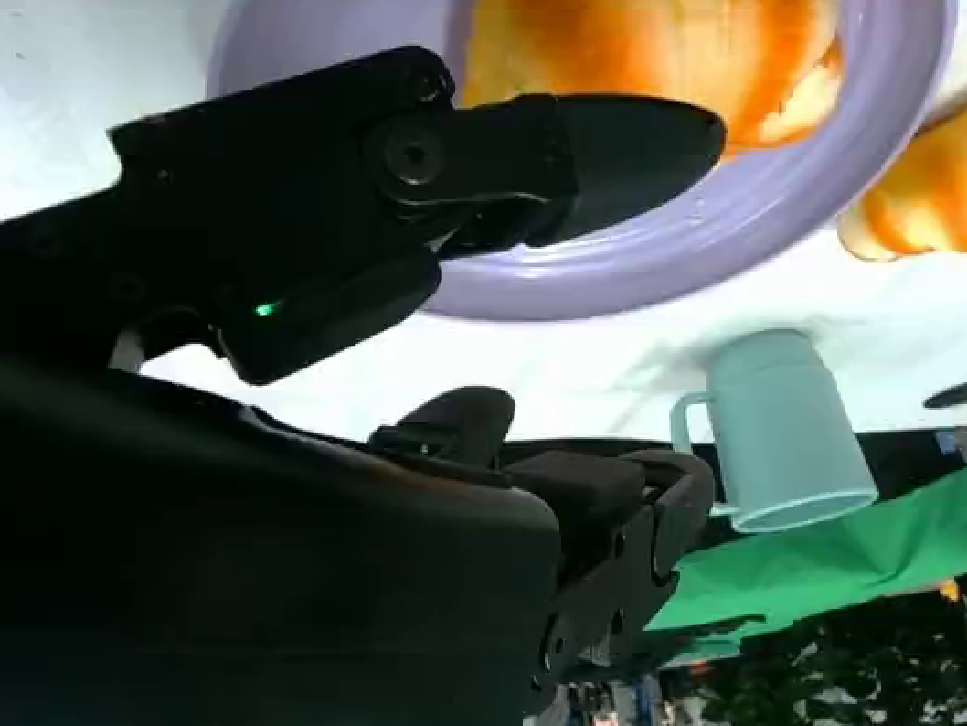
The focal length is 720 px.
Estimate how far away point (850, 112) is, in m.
0.224
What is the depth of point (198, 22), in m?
0.175
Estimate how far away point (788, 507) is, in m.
0.391
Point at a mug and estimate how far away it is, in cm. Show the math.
Pixel: (796, 469)
Opposite edges: (726, 344), (798, 526)
Span in the image = √((798 − 726)² + (526 − 344)²) = 196 px
Physical span ≈ 10.9 cm
Depth = focal length × physical span / span in the image = 720 × 10.9 / 196 = 40.0 cm
